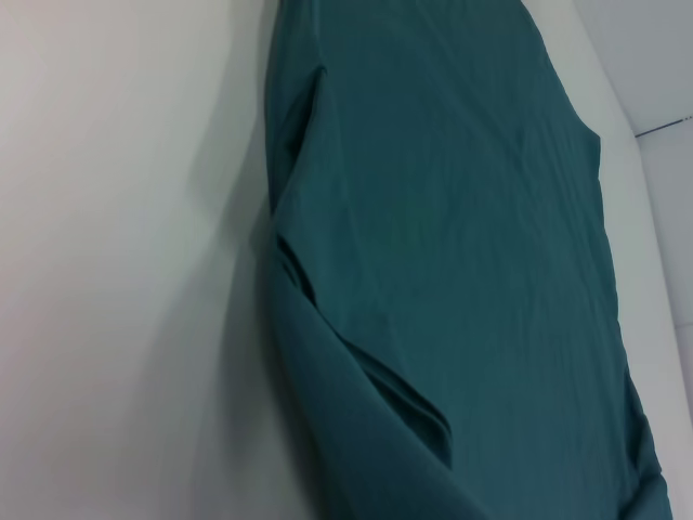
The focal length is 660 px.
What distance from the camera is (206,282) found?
204 millimetres

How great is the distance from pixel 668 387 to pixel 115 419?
2.682 feet

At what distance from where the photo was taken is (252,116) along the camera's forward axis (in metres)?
0.25

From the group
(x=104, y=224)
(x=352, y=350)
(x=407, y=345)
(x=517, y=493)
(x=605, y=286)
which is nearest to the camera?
(x=104, y=224)

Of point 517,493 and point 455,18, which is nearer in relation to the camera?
point 517,493

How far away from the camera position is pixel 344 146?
0.30 metres

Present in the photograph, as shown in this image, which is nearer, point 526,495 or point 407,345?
point 407,345

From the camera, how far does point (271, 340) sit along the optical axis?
222mm

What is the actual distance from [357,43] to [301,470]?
218mm

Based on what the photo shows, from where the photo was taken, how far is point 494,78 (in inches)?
20.78

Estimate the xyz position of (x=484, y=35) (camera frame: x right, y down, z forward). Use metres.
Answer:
(0.117, -0.185, 0.536)

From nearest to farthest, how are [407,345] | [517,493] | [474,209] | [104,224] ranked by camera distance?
[104,224] → [407,345] → [517,493] → [474,209]

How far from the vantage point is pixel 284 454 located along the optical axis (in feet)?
0.70

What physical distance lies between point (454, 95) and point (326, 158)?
21.0cm

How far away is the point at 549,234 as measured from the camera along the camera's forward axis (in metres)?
0.54

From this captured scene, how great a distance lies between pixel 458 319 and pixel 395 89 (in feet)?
0.43

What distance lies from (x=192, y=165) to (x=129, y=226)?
37 mm

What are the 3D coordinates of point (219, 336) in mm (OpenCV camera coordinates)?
(-37, 22, 202)

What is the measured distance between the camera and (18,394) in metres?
0.15

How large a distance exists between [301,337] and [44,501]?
0.09m

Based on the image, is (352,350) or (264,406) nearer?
(264,406)

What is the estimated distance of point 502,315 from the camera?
40.5 centimetres

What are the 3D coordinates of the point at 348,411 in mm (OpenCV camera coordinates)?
(3, 46, 207)
